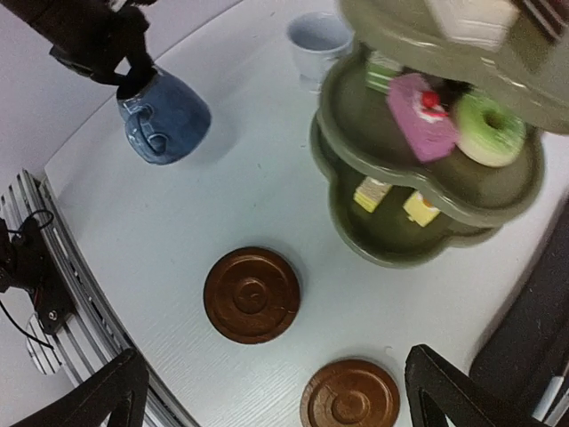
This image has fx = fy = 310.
Q: In this picture, how far from the camera is the green doughnut? (Unit: centimetres) Answer in a sentence.
A: Its depth is about 19.0cm.
Q: Quick check: fingertips to the dark green three-tier stand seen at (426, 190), along the approach axis, how far? (Unit: centimetres) Tell me briefly.
A: Roughly 13.5cm ahead of the tips.
Q: Shift the hand to face the green doughnut: how much over and up or down? (Unit: centimetres) Answer in a sentence.
A: Move 16.2cm right and 6.2cm up.
Q: As viewed from the wrist camera, by how much is the small blue cup seen at (164, 118) above or below the gripper's line? (Unit: centimetres) Tell me briefly.
A: Target offset 5.0cm up.
Q: How much left-right adjustment before the fingers are lined up with the white cup seen at (319, 36)? (Unit: centimetres) Answer in a sentence.
A: That's 6.1cm right.
Q: gap between jaw tips and the pink cake? (Unit: centimetres) Tell me briefly.
A: Looks like 19.2cm.
